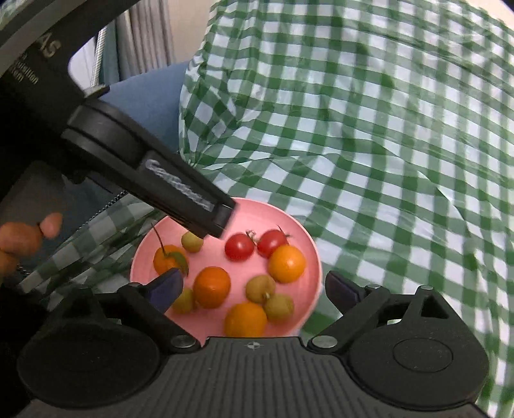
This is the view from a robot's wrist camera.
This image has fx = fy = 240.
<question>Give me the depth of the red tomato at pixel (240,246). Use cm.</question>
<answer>25.3 cm</answer>
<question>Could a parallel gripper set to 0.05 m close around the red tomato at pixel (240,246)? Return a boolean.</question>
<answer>True</answer>
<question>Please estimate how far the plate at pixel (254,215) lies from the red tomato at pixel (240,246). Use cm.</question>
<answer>5.8 cm</answer>
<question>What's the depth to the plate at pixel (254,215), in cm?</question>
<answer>29.8 cm</answer>
